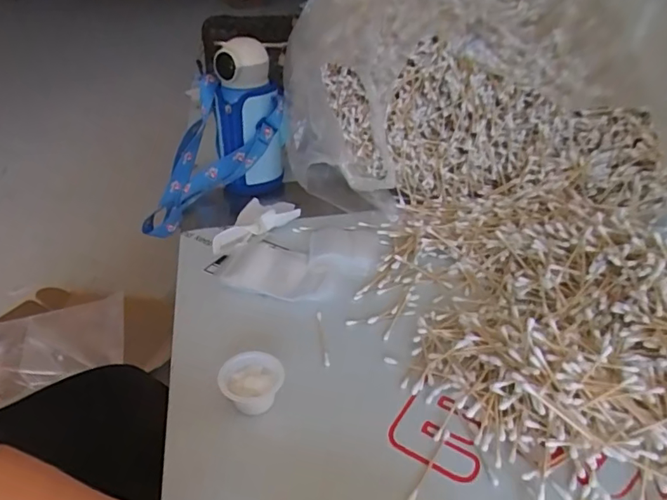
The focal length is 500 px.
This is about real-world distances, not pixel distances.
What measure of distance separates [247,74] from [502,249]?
1.333ft

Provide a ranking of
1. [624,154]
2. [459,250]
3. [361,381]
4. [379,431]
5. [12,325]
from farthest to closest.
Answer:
[12,325] → [624,154] → [459,250] → [361,381] → [379,431]

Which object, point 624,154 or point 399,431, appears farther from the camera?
point 624,154

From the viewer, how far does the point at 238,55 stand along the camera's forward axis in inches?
25.64

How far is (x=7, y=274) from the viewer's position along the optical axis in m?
1.466

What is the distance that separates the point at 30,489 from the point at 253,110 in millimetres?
547

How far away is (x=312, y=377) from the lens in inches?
17.64

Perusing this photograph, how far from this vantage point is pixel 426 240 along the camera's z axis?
60.7cm

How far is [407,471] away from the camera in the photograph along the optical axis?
37.7cm

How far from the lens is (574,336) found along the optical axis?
1.499 ft

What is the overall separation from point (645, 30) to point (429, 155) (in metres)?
0.273

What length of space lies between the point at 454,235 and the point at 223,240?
279 millimetres

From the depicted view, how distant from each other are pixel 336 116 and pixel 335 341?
33.7cm

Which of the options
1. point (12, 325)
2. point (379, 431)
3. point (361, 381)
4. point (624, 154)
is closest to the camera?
point (379, 431)

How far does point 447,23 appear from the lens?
646mm

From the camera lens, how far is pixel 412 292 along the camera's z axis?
1.802 feet

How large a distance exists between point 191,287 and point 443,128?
406mm

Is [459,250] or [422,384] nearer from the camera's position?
[422,384]

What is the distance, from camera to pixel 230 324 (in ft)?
1.677

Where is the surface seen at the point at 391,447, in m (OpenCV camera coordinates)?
(0.044, 0.153, 0.395)

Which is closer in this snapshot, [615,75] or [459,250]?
[459,250]

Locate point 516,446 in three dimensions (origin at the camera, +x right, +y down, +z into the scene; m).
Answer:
(0.136, 0.148, 0.393)

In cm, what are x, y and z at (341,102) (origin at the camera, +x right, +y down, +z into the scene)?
(1.0, -20.7, 71.1)
